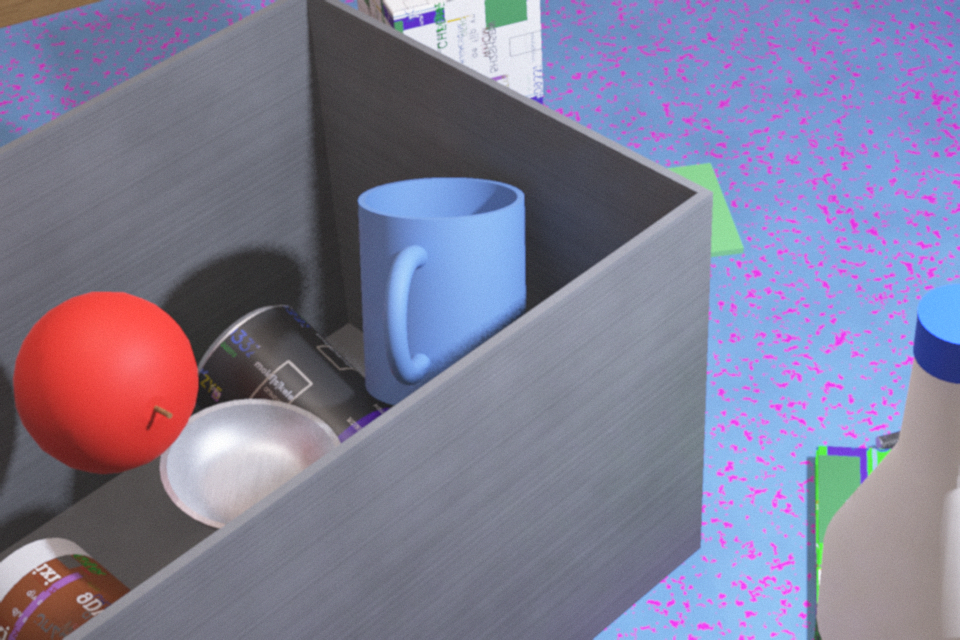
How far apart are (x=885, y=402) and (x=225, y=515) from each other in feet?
1.23

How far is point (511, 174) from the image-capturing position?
90.1cm

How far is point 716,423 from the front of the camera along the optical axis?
1.02m

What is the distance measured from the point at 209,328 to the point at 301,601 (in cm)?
31.1

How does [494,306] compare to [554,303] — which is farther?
[494,306]

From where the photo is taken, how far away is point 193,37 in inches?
52.56

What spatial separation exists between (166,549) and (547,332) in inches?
11.59

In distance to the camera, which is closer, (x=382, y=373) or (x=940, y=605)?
(x=940, y=605)

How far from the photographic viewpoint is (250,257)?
3.301 feet

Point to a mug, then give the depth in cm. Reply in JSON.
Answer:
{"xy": [436, 276], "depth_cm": 84.4}

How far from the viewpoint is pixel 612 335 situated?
0.80 m

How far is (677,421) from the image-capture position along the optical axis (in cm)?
87.6

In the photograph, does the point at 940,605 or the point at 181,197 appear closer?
the point at 940,605

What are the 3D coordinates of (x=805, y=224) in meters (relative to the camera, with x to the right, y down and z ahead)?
(0.193, -0.057, 1.142)

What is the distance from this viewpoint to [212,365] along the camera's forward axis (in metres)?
0.90

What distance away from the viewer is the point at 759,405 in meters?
1.03

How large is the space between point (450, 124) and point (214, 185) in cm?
13.0

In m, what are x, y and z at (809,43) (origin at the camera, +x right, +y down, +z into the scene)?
(0.221, -0.185, 1.289)
